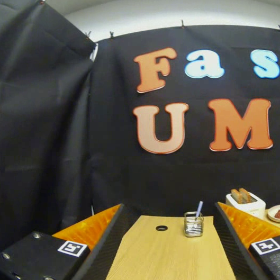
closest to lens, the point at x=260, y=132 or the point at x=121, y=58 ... The point at x=260, y=132.
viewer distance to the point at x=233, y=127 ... 77.2 cm.
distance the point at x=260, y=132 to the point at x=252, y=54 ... 56.7 cm.
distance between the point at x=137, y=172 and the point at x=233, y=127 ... 56.9 cm.
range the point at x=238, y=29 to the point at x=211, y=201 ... 126.2 cm.
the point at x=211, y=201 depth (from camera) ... 78.1 cm.
